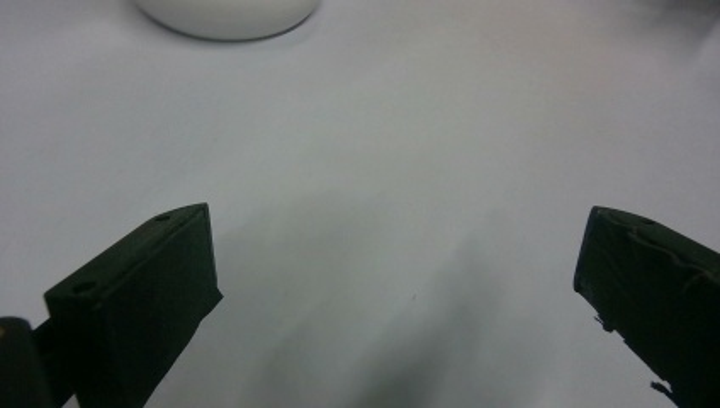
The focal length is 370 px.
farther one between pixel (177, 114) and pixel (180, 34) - Pixel (180, 34).
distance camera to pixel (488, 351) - 5.1 inches.
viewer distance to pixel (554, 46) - 9.9 inches.
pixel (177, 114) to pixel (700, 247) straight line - 7.4 inches.
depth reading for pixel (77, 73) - 7.0 inches.
